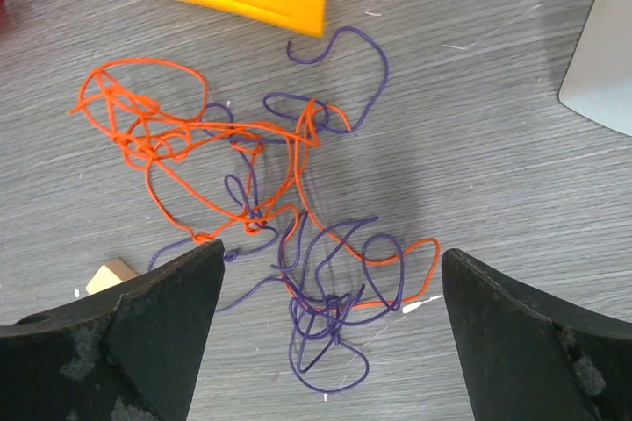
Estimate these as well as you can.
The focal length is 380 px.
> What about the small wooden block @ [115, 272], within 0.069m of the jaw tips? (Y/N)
N
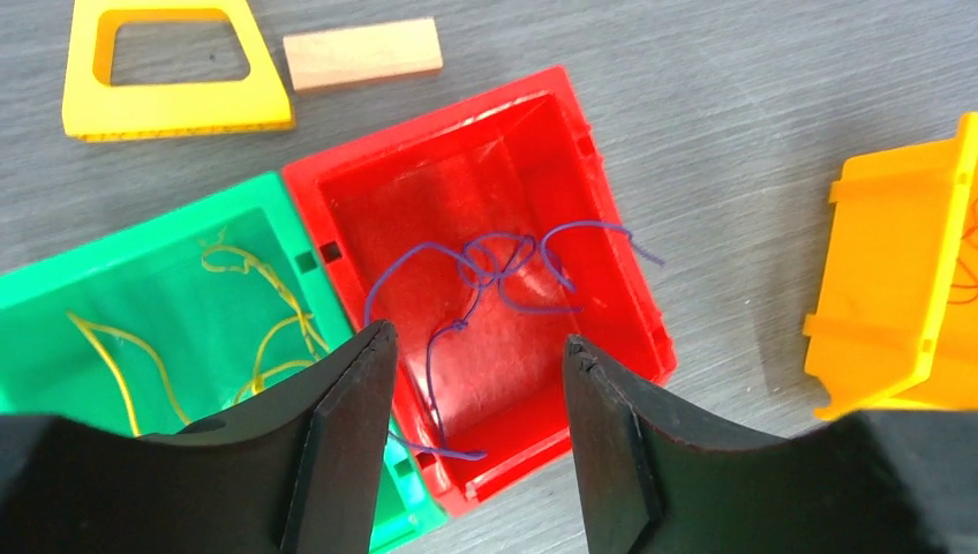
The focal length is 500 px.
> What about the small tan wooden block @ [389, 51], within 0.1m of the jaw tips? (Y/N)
N
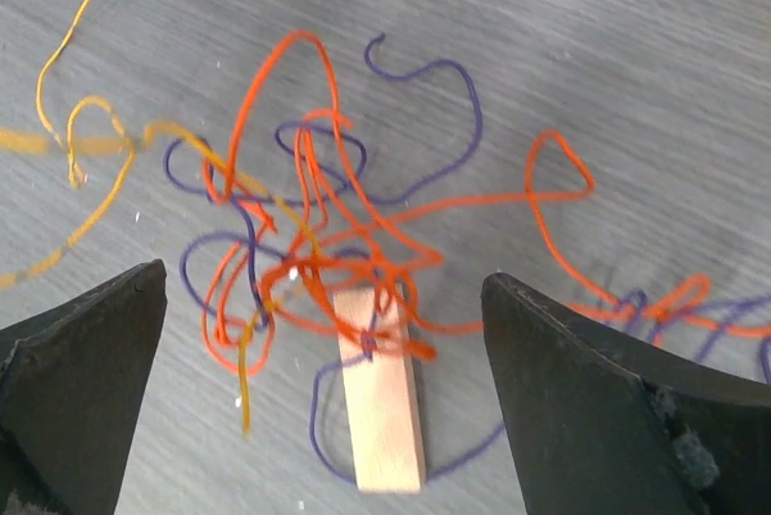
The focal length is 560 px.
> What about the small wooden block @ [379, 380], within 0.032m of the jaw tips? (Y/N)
N
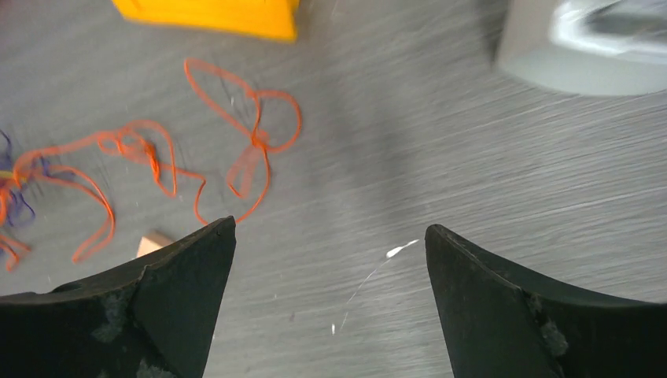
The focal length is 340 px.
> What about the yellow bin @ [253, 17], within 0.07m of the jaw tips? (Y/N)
N
